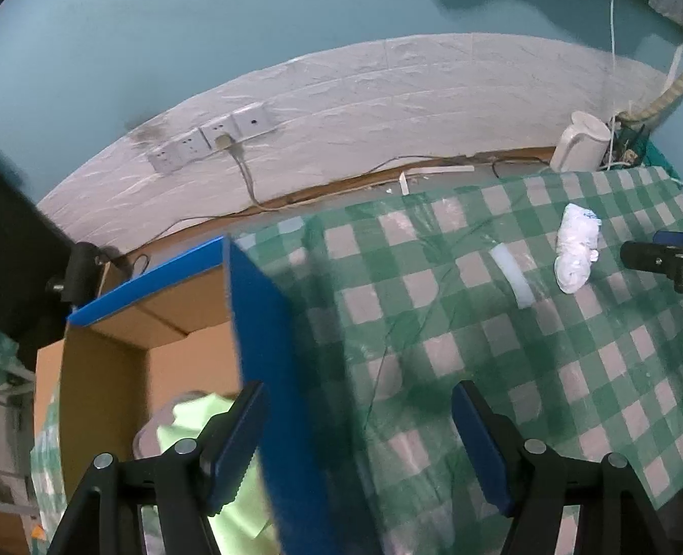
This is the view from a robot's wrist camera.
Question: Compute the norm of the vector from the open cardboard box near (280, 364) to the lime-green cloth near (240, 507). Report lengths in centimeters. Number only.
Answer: 11.0

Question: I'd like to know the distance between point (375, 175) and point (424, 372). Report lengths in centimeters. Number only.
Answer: 70.2

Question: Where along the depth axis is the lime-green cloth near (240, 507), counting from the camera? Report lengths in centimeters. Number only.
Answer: 16.0

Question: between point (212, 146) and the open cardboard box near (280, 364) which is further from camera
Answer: point (212, 146)

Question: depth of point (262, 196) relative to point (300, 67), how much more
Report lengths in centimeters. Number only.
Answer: 30.6

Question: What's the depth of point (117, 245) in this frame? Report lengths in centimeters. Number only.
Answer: 87.1

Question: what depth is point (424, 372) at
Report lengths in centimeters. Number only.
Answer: 24.0

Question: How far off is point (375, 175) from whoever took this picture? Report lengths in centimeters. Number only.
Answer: 83.9

